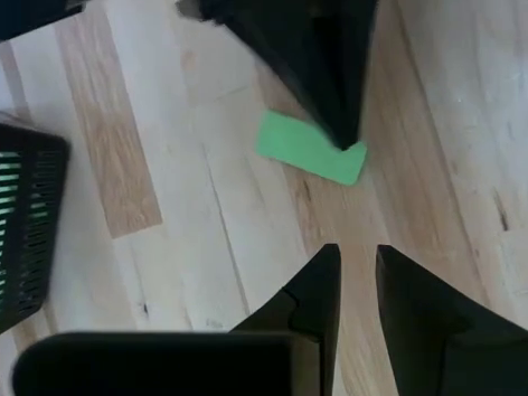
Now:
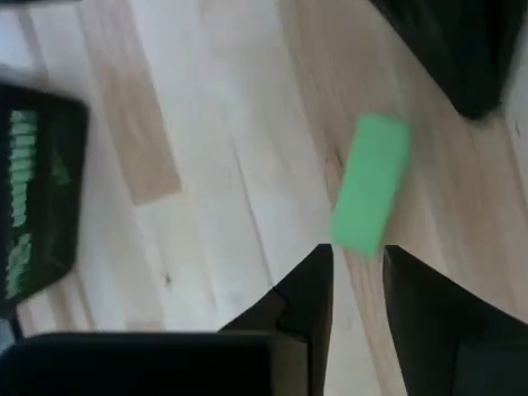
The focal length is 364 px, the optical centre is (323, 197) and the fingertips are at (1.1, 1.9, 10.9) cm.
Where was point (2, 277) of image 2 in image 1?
out of view
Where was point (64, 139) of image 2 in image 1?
[44, 175]
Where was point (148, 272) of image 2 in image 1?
[125, 302]
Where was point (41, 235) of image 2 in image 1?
[16, 270]
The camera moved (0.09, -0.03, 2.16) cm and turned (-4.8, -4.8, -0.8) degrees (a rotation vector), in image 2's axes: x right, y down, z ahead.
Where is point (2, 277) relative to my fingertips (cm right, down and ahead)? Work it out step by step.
In image 1: out of view, so can't triangulate
Depth by eye ≈ 21.6 cm
Right of the camera ≈ -19.3 cm
Down from the camera ≈ 4.8 cm
From the fingertips = (right, down, depth) - fingertips = (-19.3, 4.8, 21.6) - (1.1, 1.9, 10.9) = (-20.4, 2.9, 10.7) cm
Would the fingertips close on that exact spot? no
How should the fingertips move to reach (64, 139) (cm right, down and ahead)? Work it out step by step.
In image 1: (44, 175)
Lens distortion: small
Corrected for the turn = (44, 175) rotated by (4.8, 4.8, 0.8) degrees = (88, 143)
Disparity in x = 88 - 64 = 24 px
Pixels from centre = 88 - 323 = -235 px
Depth = (focal length × move right - pixels from centre × move ahead) / disparity = (364 × 0.09 - (-235) × 2.16) / 24 = (32.76 - (-507.6)) / 24 = 540.36 / 24 = 22.5 cm
Right of the camera ≈ -16.2 cm
Down from the camera ≈ -3.6 cm
From the fingertips = (right, down, depth) - fingertips = (-16.2, -3.6, 22.5) - (1.1, 1.9, 10.9) = (-17.3, -5.5, 11.6) cm
Would the fingertips close on that exact spot? no
